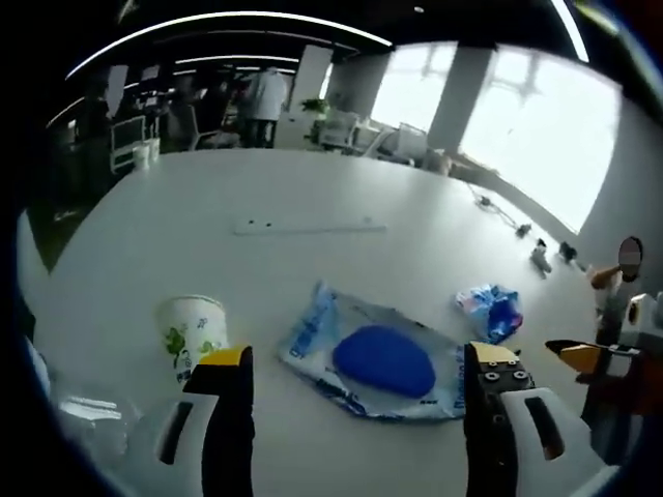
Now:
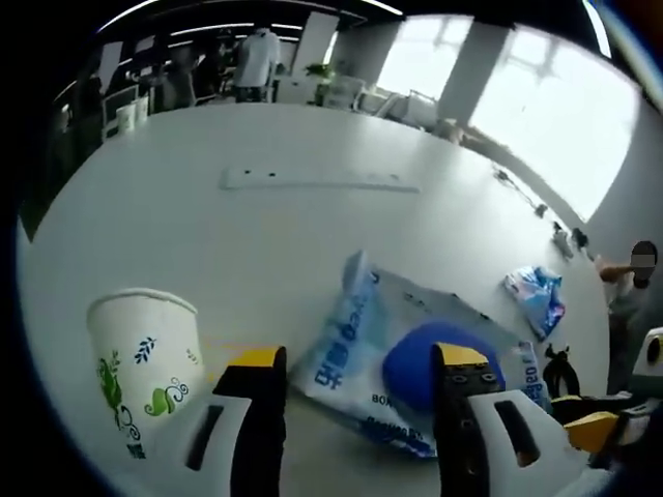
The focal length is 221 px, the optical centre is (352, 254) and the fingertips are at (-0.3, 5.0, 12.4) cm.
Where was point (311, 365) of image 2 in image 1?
[287, 343]
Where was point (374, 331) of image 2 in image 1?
[330, 328]
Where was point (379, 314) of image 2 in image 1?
[335, 318]
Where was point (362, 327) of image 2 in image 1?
[322, 325]
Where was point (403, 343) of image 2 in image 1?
[350, 337]
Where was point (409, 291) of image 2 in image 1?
[359, 305]
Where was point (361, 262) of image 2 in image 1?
[322, 287]
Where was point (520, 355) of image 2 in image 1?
[455, 356]
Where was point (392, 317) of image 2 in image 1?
[343, 320]
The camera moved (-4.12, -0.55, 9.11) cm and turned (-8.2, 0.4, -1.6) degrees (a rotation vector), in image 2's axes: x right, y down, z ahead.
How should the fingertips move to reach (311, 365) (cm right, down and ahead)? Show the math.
Same point in image 1: (287, 343)
Lens distortion: small
Corrected for the turn = (287, 343) rotated by (8.2, -0.4, 1.6) degrees = (286, 306)
Shift in y = 306 - 365 = -59 px
Pixels from centre = 306 - 254 = 52 px
Depth = (focal length * move down - pixels from centre * move ahead) / shift = (221 * (-0.55) - 52 * 9.11) / (-59) = (-121.55 - 473.72) / (-59) = -595.27 / (-59) = 10.1 cm
Right of the camera: about -2.1 cm
Down from the camera: about 5.7 cm
Offset = (right, down, depth) - fingertips = (-2.1, 5.7, 10.1) - (-0.3, 5.0, 12.4) = (-1.8, 0.7, -2.3) cm
Between the fingers? yes
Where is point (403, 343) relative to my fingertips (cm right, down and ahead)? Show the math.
Same point in image 1: (350, 337)
Lens distortion: too large to triangulate
Estimated depth: about 13.5 cm
Right of the camera: about 3.4 cm
Down from the camera: about 5.9 cm
Offset = (right, down, depth) - fingertips = (3.4, 5.9, 13.5) - (-0.3, 5.0, 12.4) = (3.7, 0.9, 1.1) cm
Between the fingers? maybe
